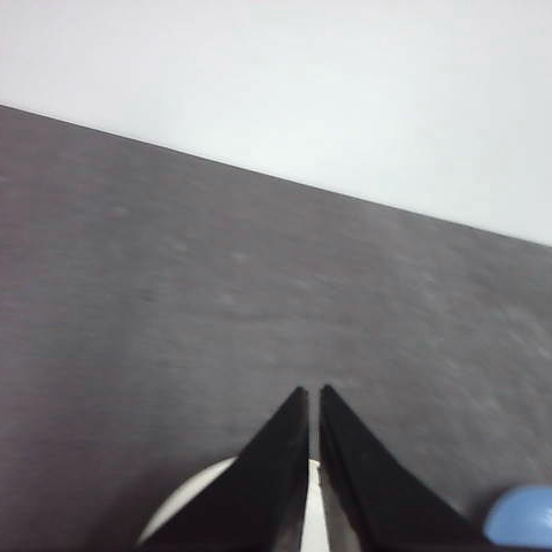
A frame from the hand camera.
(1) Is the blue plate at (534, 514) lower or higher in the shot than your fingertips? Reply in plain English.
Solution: In the shot, the blue plate at (534, 514) appears lower than the fingertips.
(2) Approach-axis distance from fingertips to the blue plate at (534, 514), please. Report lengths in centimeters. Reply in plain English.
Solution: Along the gripper's pointing direction, the blue plate at (534, 514) lies ahead of the fingertips by 25.2 cm.
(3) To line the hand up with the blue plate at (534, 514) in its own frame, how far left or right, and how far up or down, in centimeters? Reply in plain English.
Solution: The sideways and vertical offset from the gripper's axis to the blue plate at (534, 514) is 19.0 cm right and 28.4 cm down.
